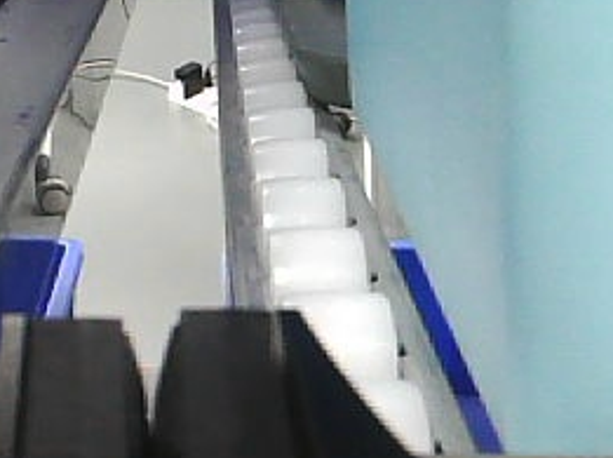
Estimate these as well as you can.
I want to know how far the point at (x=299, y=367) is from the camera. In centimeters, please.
10.6 centimeters.
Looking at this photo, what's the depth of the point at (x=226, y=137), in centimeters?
Close to 42.7 centimeters.
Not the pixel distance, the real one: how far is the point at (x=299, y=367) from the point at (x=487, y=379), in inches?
Somewhere around 5.1 inches.
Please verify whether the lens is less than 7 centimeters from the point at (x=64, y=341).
No
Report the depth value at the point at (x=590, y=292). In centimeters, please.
Somewhere near 19.7 centimeters.
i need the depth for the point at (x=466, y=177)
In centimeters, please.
The camera is 23.0 centimeters from the point at (x=466, y=177).
